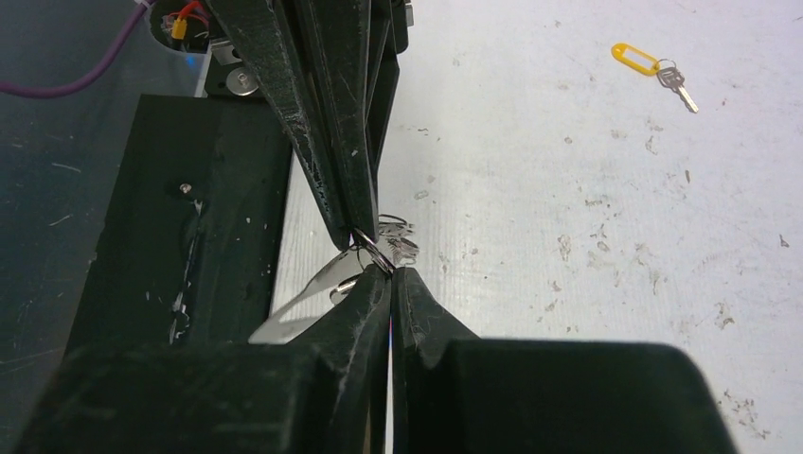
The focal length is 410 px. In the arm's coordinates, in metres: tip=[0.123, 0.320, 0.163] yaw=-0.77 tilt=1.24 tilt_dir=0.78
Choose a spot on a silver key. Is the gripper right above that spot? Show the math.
Silver key: at (670, 78)
Spot straight below the gripper: (382, 331)
Error right in the image ~ 0.280 m
Error up in the image ~ 0.243 m
Image right, in the arm's axes = (cos(yaw), sin(yaw)) = (cos(-0.77), sin(-0.77)) = (0.718, -0.696)
Image up, in the arm's axes = (-sin(yaw), cos(yaw)) = (0.696, 0.718)
Move = error right * image right + error up * image up = 0.280 * (0.718, -0.696) + 0.243 * (0.696, 0.718) = (0.370, -0.020) m
Goal = tip + move = (0.123, 0.320) + (0.370, -0.020) = (0.493, 0.300) m
Length of the move = sqrt(0.370**2 + (-0.020)**2) = 0.371 m
Lined up (within 0.02 m)? 0.371 >= 0.02, so no
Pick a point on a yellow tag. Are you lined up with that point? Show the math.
Yellow tag: at (626, 52)
Spot straight below the gripper: (382, 331)
Error right in the image ~ 0.240 m
Error up in the image ~ 0.272 m
Image right, in the arm's axes = (cos(yaw), sin(yaw)) = (cos(-0.77), sin(-0.77)) = (0.718, -0.696)
Image up, in the arm's axes = (-sin(yaw), cos(yaw)) = (0.696, 0.718)
Move = error right * image right + error up * image up = 0.240 * (0.718, -0.696) + 0.272 * (0.696, 0.718) = (0.362, 0.028) m
Goal = tip + move = (0.123, 0.320) + (0.362, 0.028) = (0.485, 0.348) m
Length of the move = sqrt(0.362**2 + 0.028**2) = 0.363 m
Lined up (within 0.02 m)? 0.363 >= 0.02, so no
